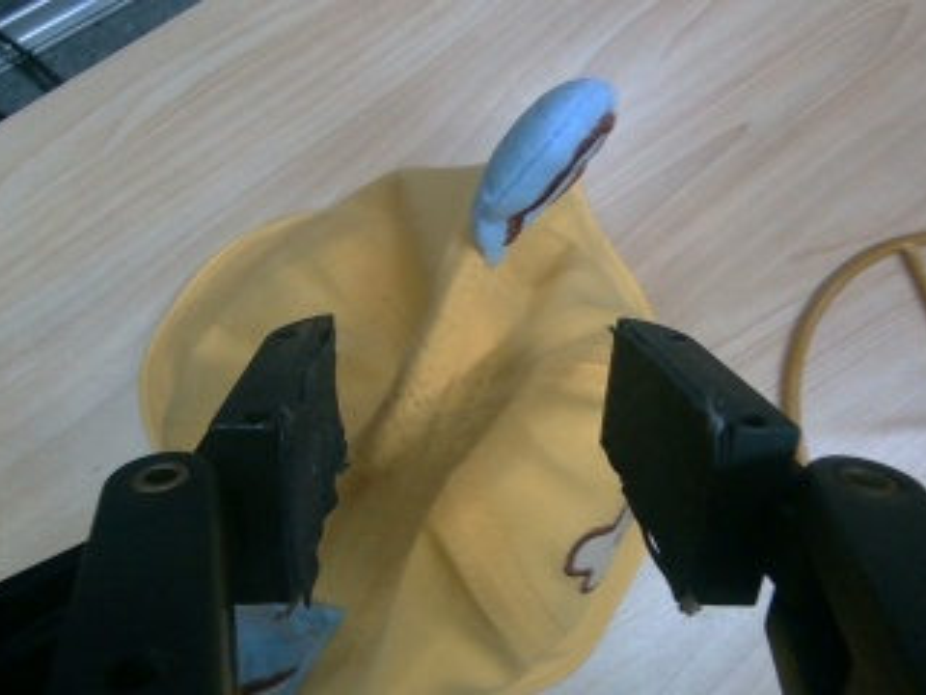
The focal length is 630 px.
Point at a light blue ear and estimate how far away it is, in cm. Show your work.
Position in the image: (551, 143)
Edges: (475, 226), (606, 84)
Size in the image = √((606 - 475)² + (226 - 84)²) = 193 px
Actual size ≈ 3.6 cm
Distance from the camera = focal length × actual size / size in the image = 630 × 3.6 / 193 = 11.8 cm
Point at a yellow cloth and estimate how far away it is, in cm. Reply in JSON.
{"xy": [478, 485], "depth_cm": 14.7}
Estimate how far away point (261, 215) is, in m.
0.267
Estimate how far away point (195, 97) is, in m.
0.278
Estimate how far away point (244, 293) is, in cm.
18.2
